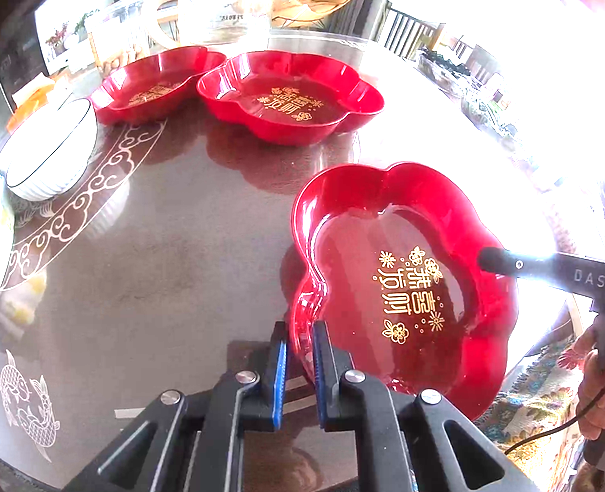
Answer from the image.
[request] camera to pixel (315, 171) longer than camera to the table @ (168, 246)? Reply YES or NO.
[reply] YES
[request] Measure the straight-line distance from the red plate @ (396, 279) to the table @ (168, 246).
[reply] 6.1 inches
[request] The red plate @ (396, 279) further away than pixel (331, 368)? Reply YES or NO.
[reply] YES
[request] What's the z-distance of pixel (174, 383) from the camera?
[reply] 4.4 inches
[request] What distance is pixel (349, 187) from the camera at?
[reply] 6.3 inches
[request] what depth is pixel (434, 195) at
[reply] 6.9 inches
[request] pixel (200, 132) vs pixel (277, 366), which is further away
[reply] pixel (200, 132)
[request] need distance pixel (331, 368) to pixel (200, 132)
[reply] 8.8 inches
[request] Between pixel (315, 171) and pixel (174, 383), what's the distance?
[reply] 7.2 inches
